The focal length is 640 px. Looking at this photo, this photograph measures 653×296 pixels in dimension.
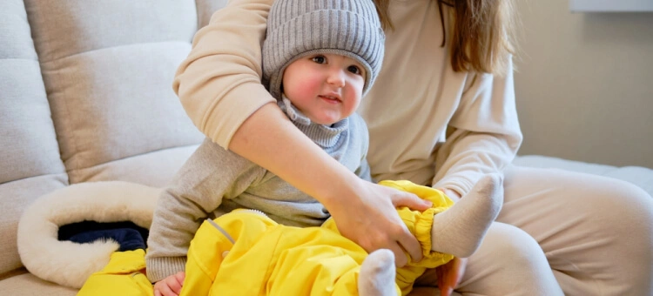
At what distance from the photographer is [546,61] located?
2324 mm

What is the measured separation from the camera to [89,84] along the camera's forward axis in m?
1.37

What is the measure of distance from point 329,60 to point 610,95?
1511 mm

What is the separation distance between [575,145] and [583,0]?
20.2 inches

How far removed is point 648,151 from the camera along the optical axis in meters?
2.14

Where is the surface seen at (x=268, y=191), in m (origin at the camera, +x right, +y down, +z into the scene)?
(-0.09, 0.07, 1.03)

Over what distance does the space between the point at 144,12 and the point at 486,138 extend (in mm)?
815

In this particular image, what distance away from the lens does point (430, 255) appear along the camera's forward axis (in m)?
0.91

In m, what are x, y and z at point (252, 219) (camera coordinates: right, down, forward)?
(-0.11, 0.10, 0.91)

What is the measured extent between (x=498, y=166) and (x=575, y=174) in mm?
147

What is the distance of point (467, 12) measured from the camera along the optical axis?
4.09ft

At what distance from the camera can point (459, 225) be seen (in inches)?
32.5

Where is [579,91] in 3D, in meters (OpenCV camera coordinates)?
(0.88, -0.20, 2.24)

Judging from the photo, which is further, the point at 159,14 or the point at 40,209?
the point at 159,14

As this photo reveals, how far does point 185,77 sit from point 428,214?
0.42 metres

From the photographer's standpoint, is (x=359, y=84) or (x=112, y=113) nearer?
(x=359, y=84)

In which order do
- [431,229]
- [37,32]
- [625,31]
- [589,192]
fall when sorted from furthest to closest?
[625,31]
[37,32]
[589,192]
[431,229]

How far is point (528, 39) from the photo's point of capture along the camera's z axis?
236 cm

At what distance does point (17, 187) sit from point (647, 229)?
1133mm

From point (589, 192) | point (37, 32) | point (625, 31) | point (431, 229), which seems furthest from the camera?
point (625, 31)

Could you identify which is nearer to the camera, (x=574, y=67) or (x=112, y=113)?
(x=112, y=113)

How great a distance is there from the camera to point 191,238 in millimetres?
1015

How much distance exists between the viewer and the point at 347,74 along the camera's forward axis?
102 cm
